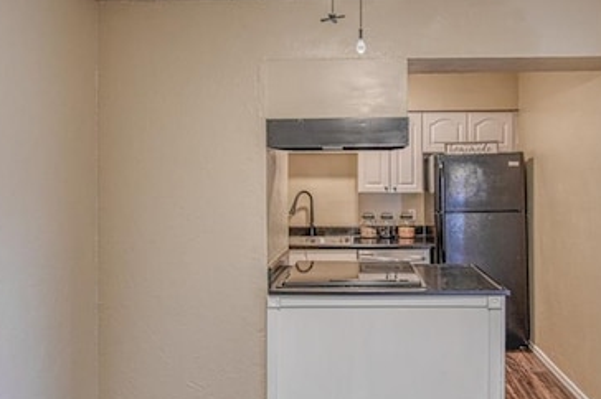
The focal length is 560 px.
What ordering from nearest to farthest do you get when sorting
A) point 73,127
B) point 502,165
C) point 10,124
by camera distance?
point 10,124 < point 73,127 < point 502,165

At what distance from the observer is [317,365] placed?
3.01 meters

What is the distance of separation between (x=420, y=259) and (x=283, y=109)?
7.82 feet

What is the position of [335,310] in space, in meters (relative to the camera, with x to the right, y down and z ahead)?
(0.19, 0.57, 2.98)

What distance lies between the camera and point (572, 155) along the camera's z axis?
3677 mm

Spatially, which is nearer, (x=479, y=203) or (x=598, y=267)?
(x=598, y=267)

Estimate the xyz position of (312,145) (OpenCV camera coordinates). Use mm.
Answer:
(69, -288, 2966)

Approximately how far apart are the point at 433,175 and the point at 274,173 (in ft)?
6.26

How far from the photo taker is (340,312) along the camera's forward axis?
2.98 m

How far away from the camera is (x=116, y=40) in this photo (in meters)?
3.04

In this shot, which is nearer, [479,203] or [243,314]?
[243,314]

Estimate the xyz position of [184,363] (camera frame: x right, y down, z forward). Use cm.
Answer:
(-61, 86, 310)

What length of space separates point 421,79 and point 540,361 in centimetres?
256

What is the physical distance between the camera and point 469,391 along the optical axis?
9.57 ft

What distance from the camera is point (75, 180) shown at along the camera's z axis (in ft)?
9.35

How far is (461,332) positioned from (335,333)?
645 millimetres

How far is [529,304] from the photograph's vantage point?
4546 millimetres

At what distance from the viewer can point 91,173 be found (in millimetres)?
3017

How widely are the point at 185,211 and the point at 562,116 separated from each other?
2.65 meters

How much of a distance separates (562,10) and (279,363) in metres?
2.35

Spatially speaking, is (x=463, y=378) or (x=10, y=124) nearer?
(x=10, y=124)

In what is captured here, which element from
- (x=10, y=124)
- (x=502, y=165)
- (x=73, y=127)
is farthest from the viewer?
(x=502, y=165)

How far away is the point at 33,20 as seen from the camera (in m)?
2.45
